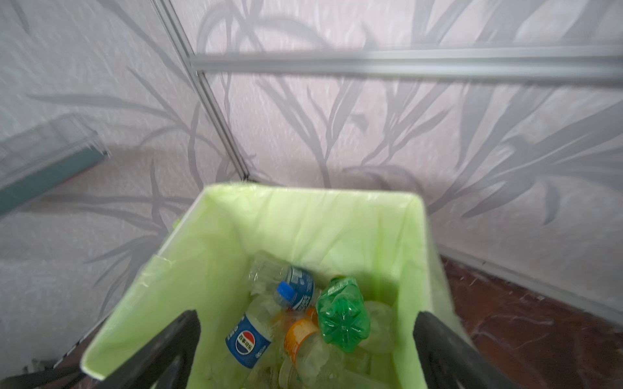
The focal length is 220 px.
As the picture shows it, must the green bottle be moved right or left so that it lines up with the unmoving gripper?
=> left
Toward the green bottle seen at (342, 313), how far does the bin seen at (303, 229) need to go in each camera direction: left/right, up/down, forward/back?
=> right: 5.0 cm, down: 9.2 cm, back: 5.8 cm
